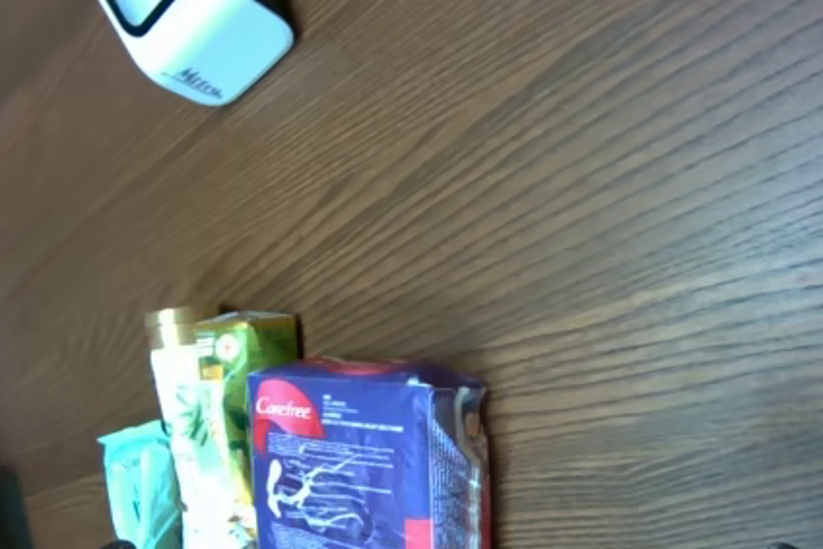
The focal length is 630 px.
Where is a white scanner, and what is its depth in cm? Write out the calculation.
Pixel: (204, 45)
Opposite edges: (131, 53), (284, 53)
Span in pixels = 284 - 131 = 153 px
Physical span ≈ 9.0 cm
Depth = focal length × physical span / span in pixels = 630 × 9.0 / 153 = 37.1 cm
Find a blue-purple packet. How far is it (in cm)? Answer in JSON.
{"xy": [371, 501], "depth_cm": 29.3}
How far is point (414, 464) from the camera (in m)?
0.28
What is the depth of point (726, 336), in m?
0.26
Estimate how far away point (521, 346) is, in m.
0.31
